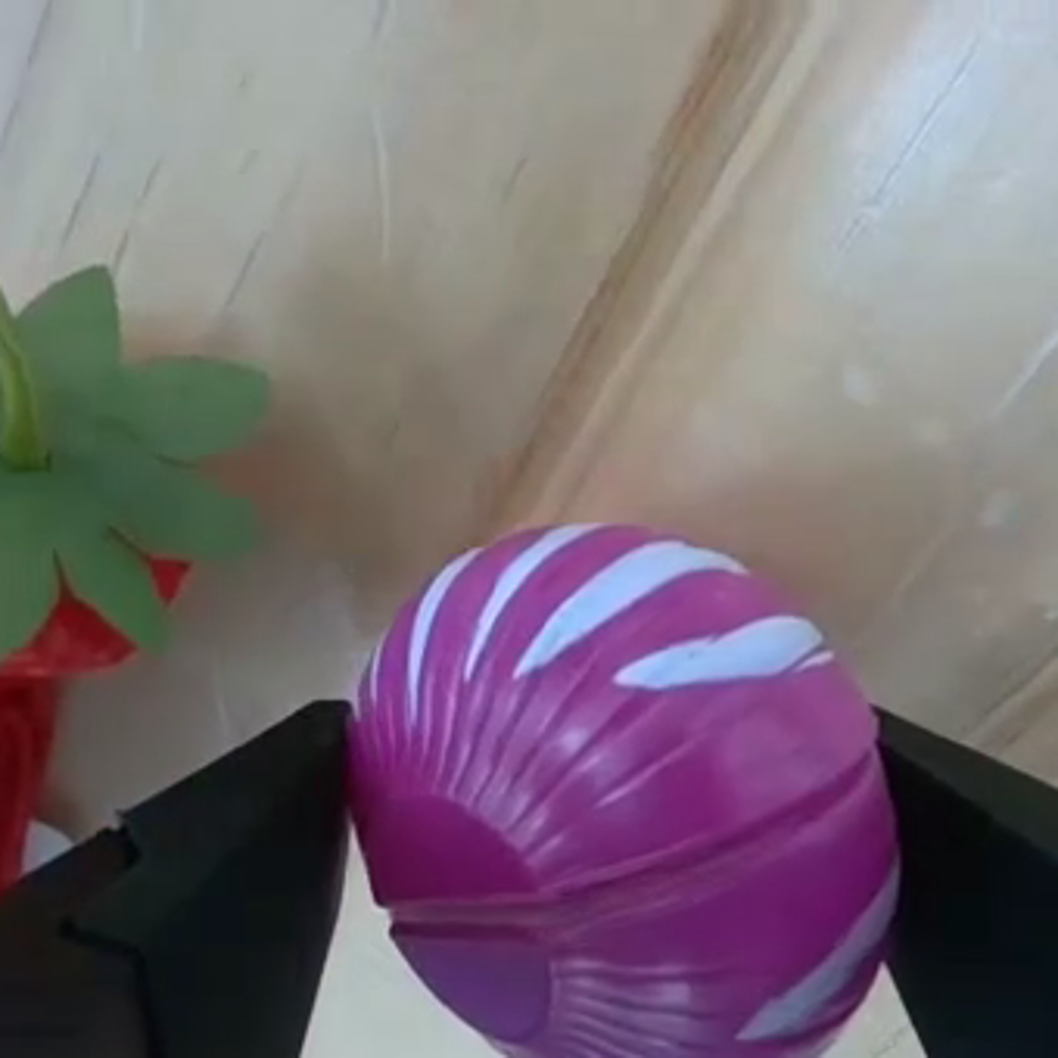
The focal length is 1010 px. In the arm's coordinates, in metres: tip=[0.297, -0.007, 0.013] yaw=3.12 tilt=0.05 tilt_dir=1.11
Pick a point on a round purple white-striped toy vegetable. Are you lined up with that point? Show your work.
Round purple white-striped toy vegetable: at (623, 798)
Going straight down, the gripper lands at: (596, 745)
Gap right in the picture ≈ 0.000 m
Gap up in the picture ≈ 0.012 m, after correcting for the viewing angle (in raw pixels, the point is below the landing spot)
Picture right, in the arm's axes = (cos(yaw), sin(yaw)) = (cos(3.12), sin(3.12)) = (-1.000, 0.022)
Picture up, in the arm's axes = (-sin(yaw), cos(yaw)) = (-0.022, -1.000)
Move = gap right × picture right + gap up × picture up = 0.000 × (-1.000, 0.022) + 0.012 × (-0.022, -1.000) = (0.000, -0.012) m
New position = tip + move = (0.297, -0.007) + (0.000, -0.012) = (0.297, -0.019) m
Length of the move = √(0.000² + (-0.012)²) = 0.012 m
Lined up (within 0.02 m)? 0.012 < 0.02, so yes
